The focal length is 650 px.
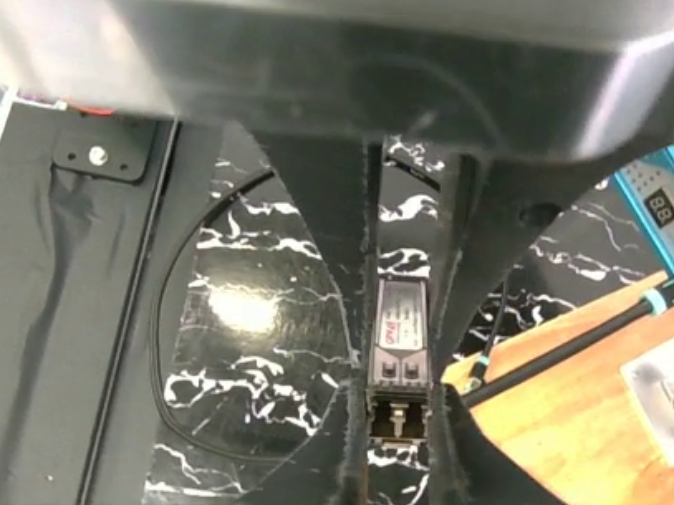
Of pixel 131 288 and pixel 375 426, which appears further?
pixel 131 288

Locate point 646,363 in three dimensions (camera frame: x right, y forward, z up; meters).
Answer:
(0.285, 0.564, -0.101)

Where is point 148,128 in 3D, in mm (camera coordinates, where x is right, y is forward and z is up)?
(-156, 572, 102)

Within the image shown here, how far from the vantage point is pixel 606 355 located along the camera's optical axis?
0.562m

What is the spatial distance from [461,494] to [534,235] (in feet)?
0.188

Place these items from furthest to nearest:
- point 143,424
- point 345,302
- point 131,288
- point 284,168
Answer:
point 131,288
point 143,424
point 345,302
point 284,168

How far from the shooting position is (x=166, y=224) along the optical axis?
554 millimetres

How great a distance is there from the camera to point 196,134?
1.933 feet

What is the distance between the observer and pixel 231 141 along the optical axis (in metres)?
0.590

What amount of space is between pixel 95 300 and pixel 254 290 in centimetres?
12.0

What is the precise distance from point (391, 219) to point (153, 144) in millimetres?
211

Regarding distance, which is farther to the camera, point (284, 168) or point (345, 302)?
point (345, 302)

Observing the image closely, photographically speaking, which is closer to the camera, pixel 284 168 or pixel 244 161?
pixel 284 168

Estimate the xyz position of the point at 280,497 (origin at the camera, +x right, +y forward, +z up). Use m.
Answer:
(-0.007, 0.082, -0.031)

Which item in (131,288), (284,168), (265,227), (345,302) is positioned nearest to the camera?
(284,168)

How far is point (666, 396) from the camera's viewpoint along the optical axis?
21.82 inches

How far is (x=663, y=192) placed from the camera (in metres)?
0.285

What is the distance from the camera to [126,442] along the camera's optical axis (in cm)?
48.8

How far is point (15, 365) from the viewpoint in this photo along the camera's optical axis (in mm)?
492

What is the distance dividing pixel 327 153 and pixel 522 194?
0.034 meters

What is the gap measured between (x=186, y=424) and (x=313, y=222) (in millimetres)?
408

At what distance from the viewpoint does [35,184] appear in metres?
0.543

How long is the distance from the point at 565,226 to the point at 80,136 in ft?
1.435
